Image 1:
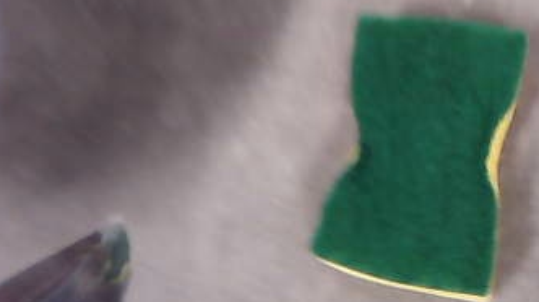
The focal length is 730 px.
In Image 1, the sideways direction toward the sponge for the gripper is right.
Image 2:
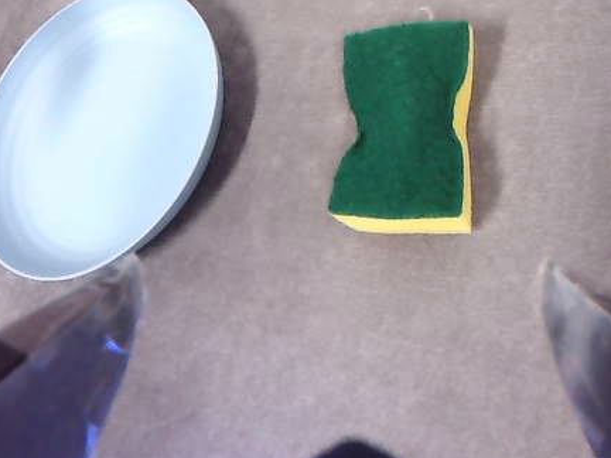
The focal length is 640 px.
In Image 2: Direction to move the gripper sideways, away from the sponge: left.
